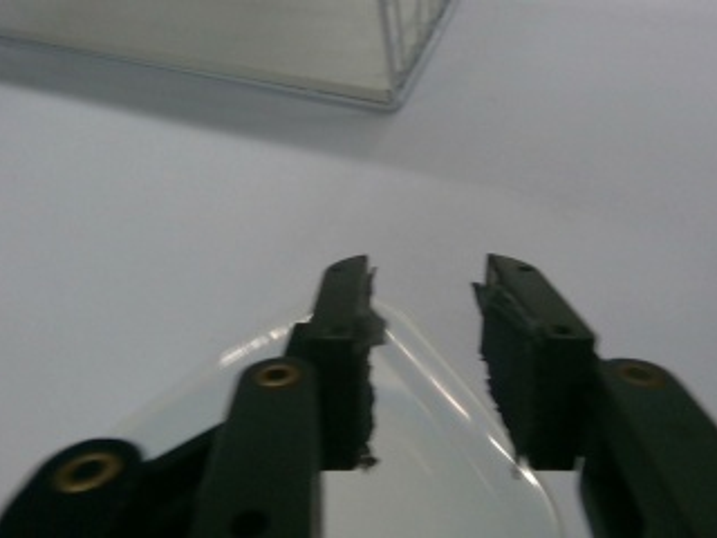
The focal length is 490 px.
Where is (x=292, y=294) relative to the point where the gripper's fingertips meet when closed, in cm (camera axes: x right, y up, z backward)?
(-4.8, -0.7, -13.8)

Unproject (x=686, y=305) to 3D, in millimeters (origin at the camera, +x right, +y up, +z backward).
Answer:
(147, -16, -208)

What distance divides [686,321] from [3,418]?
1.055 ft

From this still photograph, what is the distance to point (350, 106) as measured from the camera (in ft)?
1.023

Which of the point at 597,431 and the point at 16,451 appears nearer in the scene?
the point at 597,431

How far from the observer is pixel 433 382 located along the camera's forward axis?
213mm

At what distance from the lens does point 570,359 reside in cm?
7.2

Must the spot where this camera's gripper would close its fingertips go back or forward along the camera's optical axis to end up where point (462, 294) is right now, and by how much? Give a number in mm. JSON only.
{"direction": "forward", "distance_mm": 120}

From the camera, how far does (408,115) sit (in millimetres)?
298

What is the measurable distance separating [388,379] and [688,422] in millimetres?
165

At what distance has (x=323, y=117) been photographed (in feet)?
1.019

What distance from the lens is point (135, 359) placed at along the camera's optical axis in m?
0.247

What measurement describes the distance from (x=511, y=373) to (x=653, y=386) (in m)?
0.022

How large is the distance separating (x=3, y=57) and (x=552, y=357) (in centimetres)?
49.9

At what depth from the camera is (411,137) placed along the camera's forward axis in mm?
289

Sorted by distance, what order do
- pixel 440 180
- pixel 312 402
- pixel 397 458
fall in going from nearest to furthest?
pixel 312 402 < pixel 397 458 < pixel 440 180

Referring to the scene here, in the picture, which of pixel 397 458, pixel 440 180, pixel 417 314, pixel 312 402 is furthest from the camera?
pixel 440 180

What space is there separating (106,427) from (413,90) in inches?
9.94

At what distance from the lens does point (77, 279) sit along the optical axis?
28.0 cm

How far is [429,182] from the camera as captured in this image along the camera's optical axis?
0.886 feet

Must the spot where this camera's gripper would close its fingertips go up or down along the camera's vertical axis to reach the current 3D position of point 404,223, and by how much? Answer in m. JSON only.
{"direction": "up", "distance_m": 0.031}

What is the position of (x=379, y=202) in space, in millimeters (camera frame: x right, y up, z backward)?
(12, 37, -269)

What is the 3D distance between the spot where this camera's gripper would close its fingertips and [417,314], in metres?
0.121

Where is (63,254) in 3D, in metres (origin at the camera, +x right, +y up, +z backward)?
(-0.170, 0.009, -0.291)

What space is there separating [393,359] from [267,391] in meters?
0.159

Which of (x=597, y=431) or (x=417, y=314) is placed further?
(x=417, y=314)

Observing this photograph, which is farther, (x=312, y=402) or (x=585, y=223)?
(x=585, y=223)
